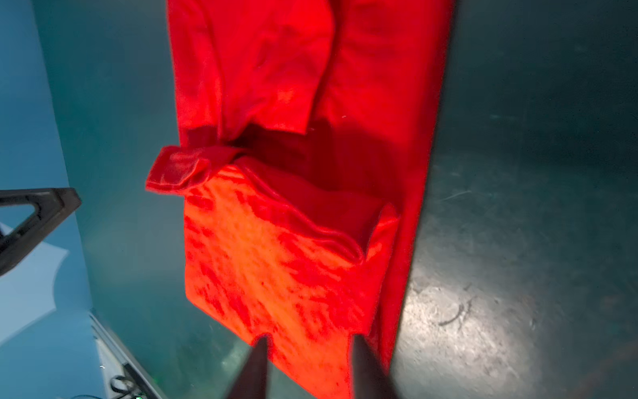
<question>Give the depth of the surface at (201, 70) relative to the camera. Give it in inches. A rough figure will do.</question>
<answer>8in</answer>
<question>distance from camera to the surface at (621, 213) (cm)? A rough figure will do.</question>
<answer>11cm</answer>
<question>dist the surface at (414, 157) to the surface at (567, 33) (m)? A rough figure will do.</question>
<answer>0.07m</answer>
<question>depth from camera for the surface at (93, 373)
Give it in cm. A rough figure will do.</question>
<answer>69cm</answer>
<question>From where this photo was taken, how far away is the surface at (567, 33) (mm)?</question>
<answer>108mm</answer>
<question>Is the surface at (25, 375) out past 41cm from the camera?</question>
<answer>yes</answer>
